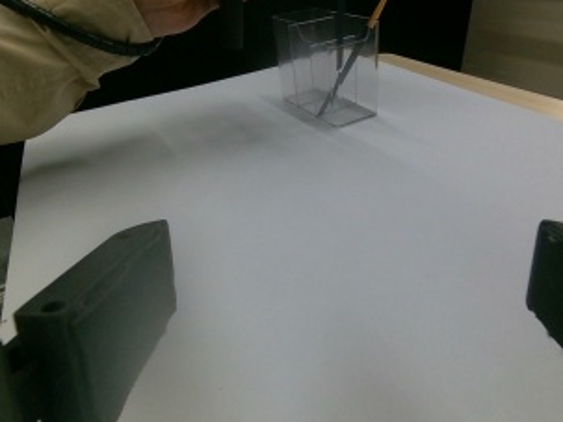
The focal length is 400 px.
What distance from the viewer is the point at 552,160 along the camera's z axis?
0.326 meters

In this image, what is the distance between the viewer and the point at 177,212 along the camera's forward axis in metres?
0.337

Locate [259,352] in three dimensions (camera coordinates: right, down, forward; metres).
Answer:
(-0.011, 0.074, 0.213)

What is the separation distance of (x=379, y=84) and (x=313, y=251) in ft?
1.105

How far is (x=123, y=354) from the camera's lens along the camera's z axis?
7.6 centimetres

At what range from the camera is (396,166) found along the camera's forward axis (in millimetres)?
352

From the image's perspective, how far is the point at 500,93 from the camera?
1.596ft

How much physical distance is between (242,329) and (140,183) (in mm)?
214

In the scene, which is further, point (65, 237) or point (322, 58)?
point (322, 58)

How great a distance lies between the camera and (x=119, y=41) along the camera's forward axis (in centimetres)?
37.4

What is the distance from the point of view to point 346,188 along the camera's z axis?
0.334m

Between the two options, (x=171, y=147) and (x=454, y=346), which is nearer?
(x=454, y=346)

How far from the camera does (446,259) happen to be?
0.249 meters

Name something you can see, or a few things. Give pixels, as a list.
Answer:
- clear box (331, 67)

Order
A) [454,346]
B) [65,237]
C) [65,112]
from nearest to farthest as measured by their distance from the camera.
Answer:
[454,346]
[65,237]
[65,112]

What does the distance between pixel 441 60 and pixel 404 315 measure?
1361 millimetres

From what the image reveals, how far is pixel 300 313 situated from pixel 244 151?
22.4 centimetres

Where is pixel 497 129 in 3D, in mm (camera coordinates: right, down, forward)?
(215, -82, 385)
